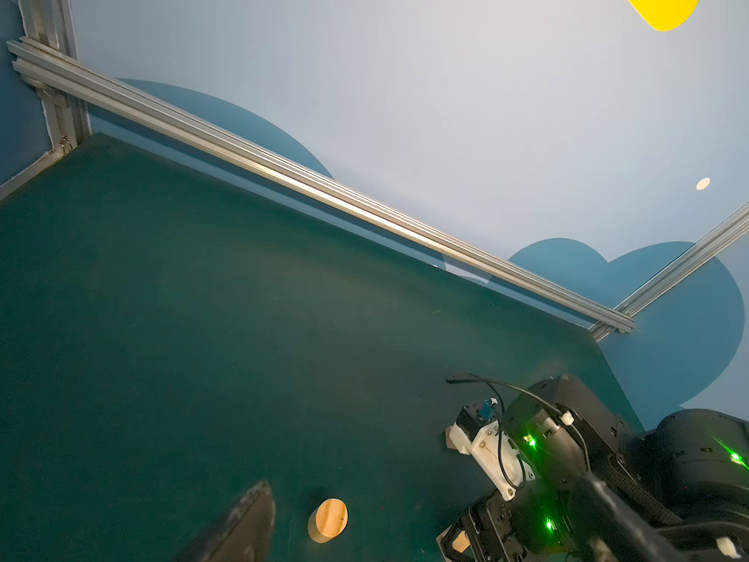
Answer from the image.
How should I move, left or right, to get my gripper in line with the tan cylinder? Answer: Left.
Determine if the end effector, advanced 2 inches along its pointing direction, would still be short of the tan cylinder. Reply YES or NO. Answer: YES.
Find how much the tan cylinder is above or below the end effector axis, per the wrist camera. Answer: Down 7.8 inches.
